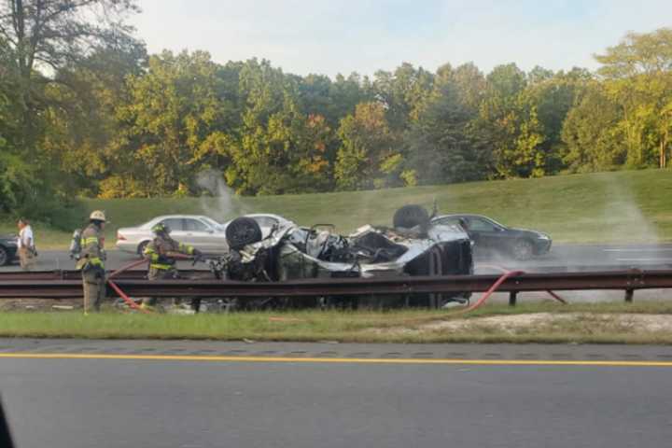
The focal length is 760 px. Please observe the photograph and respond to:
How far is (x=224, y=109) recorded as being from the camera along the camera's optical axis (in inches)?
2717

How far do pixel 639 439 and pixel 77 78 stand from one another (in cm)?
3738

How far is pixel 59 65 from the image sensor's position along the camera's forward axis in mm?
38031

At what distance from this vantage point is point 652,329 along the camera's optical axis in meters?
9.61

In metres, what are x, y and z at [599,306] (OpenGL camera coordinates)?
(3.84, -1.20, -11.11)

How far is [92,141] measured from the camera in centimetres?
3962

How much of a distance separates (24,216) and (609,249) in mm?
29706

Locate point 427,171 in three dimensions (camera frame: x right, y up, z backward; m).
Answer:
(7.45, 4.28, -61.84)

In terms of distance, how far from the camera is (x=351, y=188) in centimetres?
6606

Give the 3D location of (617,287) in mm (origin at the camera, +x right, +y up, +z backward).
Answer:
(4179, -950, -11328)

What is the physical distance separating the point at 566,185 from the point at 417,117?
26.2 metres

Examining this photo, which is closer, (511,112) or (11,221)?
(11,221)

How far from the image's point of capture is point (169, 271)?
13.1 metres

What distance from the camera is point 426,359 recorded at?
26.8 ft

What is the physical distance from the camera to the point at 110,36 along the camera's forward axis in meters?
38.6

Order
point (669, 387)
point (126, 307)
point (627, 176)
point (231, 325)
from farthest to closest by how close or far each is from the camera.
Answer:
point (627, 176), point (126, 307), point (231, 325), point (669, 387)

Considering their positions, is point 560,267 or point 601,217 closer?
point 560,267

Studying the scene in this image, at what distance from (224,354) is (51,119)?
34.6 meters

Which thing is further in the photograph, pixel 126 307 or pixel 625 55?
pixel 625 55

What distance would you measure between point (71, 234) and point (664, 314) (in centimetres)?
3378

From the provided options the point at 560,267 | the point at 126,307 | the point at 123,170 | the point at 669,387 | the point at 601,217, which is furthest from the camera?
the point at 123,170

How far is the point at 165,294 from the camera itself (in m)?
12.0

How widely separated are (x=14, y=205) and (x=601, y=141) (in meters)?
43.1
